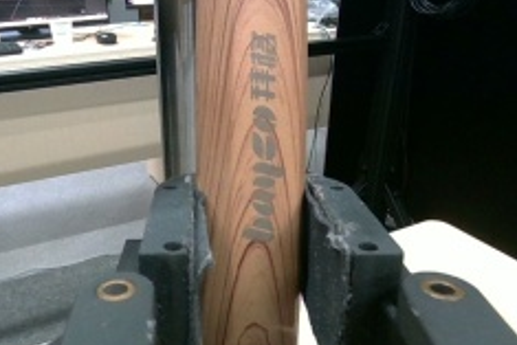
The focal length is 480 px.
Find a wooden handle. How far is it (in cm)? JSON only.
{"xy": [251, 56], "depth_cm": 9.5}
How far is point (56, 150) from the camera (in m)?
1.549
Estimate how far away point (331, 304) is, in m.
0.085
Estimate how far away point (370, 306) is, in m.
0.079
